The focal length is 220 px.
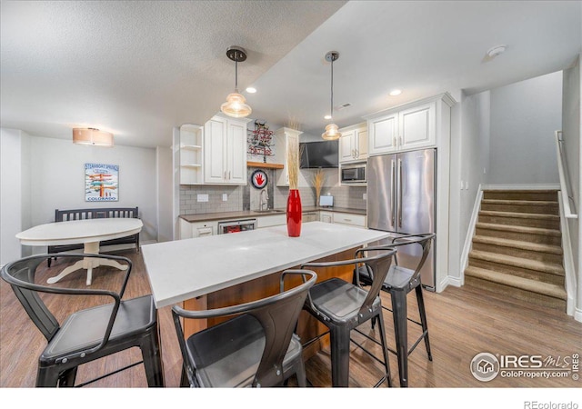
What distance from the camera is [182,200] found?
353 centimetres

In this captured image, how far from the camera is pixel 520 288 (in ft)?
8.34

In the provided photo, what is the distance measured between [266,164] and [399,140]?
2.16 m

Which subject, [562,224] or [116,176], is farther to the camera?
[116,176]

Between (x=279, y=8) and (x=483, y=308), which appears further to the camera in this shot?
(x=483, y=308)

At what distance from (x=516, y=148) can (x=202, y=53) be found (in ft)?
19.2

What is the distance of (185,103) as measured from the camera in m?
2.35

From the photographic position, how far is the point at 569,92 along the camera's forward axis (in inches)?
95.7

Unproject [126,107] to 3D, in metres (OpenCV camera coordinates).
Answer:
(-1.84, -1.09, 2.48)

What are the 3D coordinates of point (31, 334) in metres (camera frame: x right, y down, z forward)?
(-2.23, 1.12, 1.90)

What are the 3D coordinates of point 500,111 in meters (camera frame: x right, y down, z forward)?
(4.31, -1.91, 4.55)

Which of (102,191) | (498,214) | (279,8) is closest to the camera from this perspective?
(279,8)

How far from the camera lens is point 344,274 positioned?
6.15ft

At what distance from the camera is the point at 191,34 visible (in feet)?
4.34

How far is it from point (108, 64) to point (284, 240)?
1814 mm

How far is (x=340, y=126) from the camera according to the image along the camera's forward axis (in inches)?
178

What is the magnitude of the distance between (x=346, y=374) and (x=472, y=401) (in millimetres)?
476

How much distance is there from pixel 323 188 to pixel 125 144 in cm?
417

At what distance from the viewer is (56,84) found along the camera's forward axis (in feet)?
6.30

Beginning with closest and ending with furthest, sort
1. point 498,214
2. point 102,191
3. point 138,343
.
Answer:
point 138,343, point 498,214, point 102,191

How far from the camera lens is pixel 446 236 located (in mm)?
2871

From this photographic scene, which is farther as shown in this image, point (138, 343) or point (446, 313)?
point (446, 313)

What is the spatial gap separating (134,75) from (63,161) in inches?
146
